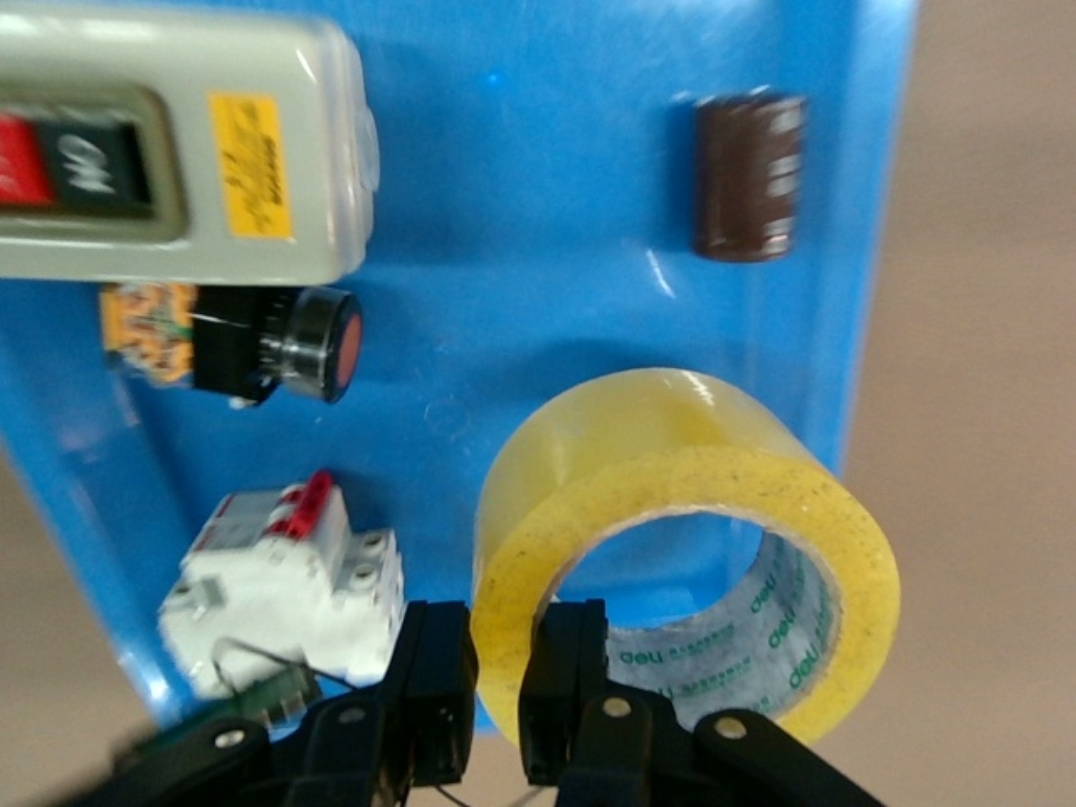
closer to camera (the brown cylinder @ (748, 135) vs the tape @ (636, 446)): tape
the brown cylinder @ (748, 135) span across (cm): 2.8
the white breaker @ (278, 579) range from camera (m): 0.219
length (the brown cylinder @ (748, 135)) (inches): 1.7
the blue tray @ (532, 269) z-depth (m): 0.212
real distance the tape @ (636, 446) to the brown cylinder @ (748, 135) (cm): 10.0
